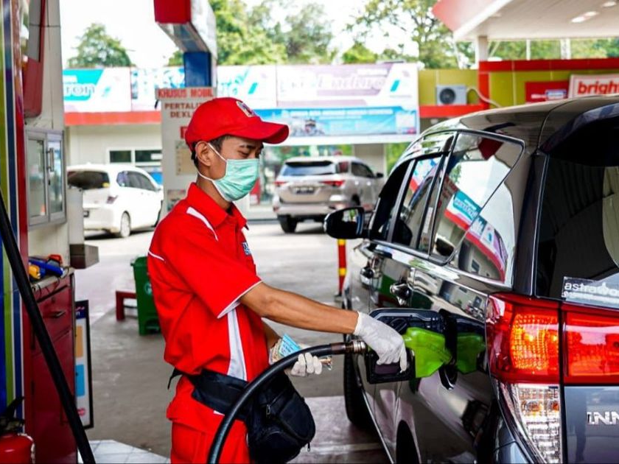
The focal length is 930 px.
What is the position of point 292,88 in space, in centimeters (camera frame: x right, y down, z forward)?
(-49, -409, 2664)

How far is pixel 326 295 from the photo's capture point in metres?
12.4

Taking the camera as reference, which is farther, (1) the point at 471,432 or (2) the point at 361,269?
(2) the point at 361,269

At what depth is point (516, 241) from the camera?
250cm

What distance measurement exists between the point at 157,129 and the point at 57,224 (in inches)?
962

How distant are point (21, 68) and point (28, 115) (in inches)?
22.3

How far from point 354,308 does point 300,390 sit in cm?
218

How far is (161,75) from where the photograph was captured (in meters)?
26.7

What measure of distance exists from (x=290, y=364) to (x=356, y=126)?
2435 centimetres

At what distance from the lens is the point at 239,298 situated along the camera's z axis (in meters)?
2.61

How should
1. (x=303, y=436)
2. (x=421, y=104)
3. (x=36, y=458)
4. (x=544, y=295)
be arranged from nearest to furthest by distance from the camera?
(x=544, y=295)
(x=303, y=436)
(x=36, y=458)
(x=421, y=104)

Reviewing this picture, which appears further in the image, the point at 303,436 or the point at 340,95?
the point at 340,95

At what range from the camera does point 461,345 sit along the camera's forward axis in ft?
8.82

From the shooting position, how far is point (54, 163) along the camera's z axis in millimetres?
4639

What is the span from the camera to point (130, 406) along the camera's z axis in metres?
6.93

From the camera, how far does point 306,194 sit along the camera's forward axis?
2196cm

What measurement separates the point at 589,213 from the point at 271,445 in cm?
116

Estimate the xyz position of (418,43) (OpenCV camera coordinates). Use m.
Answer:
(5.51, -9.53, 46.75)

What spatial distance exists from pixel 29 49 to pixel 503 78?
20519mm

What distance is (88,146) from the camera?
28.5m

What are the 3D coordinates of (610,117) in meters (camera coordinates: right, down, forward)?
(0.83, -0.31, 2.52)

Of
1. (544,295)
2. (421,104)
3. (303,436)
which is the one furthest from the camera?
(421,104)

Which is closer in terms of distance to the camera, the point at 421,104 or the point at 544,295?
the point at 544,295
